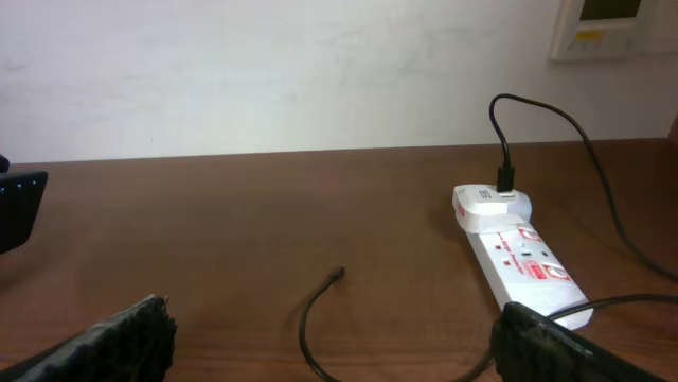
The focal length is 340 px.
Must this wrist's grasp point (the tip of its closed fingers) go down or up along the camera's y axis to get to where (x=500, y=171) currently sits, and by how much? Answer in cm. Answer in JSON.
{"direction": "up", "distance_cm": 5.4}

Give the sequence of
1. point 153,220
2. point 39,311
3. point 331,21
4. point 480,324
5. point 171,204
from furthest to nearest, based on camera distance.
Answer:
point 331,21 → point 171,204 → point 153,220 → point 39,311 → point 480,324

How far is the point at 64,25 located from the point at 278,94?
34.6 cm

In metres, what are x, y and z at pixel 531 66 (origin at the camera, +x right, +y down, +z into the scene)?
(0.314, -0.199, 0.549)

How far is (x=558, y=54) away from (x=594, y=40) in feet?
0.165

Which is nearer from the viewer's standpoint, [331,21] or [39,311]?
[39,311]

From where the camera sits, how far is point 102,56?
55.6cm

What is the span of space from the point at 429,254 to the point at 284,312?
0.538 feet

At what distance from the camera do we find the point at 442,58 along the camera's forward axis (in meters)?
0.547

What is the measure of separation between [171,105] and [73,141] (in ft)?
0.693

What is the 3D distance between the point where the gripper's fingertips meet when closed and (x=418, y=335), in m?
0.218

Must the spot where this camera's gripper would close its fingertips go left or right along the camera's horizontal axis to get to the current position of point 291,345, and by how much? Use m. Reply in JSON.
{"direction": "left", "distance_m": 0.036}

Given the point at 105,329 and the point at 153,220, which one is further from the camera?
the point at 153,220

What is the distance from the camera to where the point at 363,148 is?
2.052 ft

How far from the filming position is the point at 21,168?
2.069 ft

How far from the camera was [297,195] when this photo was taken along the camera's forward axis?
49.4cm

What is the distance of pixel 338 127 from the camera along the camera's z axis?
0.608 metres

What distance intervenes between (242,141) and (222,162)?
5.2 centimetres

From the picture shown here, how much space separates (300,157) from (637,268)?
0.471m

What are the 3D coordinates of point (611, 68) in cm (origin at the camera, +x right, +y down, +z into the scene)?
(44.5, -19.6, 54.8)

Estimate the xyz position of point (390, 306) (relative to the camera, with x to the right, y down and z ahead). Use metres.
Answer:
(0.049, 0.105, 0.312)

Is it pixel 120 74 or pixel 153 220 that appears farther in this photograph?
pixel 120 74

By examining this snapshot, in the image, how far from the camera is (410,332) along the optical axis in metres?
0.286

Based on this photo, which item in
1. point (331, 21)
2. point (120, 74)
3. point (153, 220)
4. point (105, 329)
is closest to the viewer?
point (105, 329)

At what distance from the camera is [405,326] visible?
0.960ft

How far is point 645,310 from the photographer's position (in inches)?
11.53

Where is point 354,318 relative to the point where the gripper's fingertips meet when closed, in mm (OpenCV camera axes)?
(16, 78, 207)
